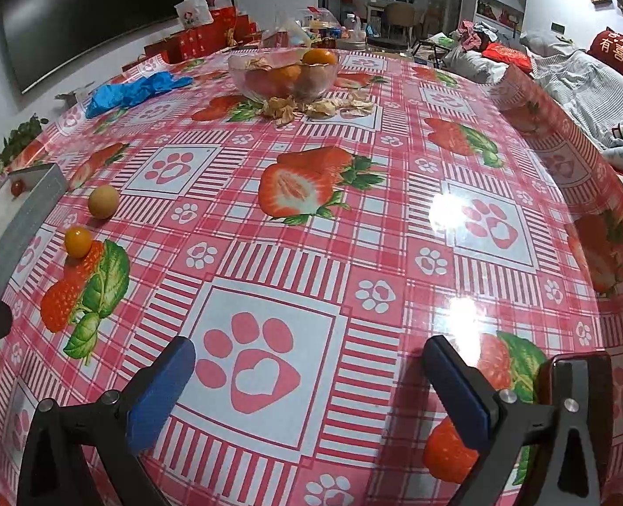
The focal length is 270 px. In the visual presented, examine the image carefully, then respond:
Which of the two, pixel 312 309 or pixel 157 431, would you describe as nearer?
pixel 157 431

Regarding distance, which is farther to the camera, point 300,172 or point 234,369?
point 300,172

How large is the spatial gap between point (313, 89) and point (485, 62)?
193.1 cm

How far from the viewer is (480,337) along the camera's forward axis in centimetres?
11.3

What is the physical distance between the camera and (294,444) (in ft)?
0.291

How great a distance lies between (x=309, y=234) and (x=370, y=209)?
0.043 m

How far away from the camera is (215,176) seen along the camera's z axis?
0.188 metres

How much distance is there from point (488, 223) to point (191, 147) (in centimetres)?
25.1

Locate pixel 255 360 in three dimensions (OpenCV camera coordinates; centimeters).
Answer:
(-2.5, 4.7, 11.0)

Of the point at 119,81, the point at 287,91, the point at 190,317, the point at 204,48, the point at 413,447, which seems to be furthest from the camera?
the point at 204,48

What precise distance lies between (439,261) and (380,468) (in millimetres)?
111

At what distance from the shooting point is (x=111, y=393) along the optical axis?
0.059m

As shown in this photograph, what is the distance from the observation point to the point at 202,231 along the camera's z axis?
15.6cm

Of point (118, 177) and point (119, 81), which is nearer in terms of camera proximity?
point (118, 177)

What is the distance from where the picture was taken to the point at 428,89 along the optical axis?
1.060 feet

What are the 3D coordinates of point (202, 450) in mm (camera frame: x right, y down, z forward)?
(-46, 82, 84)

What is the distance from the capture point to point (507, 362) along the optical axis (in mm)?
104

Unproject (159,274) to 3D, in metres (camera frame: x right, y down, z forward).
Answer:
(-0.087, 0.012, 0.137)

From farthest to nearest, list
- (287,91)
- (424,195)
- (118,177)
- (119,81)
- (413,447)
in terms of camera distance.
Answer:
(119,81) > (287,91) > (118,177) > (424,195) > (413,447)

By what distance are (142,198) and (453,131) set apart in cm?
30.1

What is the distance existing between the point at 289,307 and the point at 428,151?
0.181 meters

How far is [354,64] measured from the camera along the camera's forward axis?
0.380 m

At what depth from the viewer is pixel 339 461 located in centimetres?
8.4
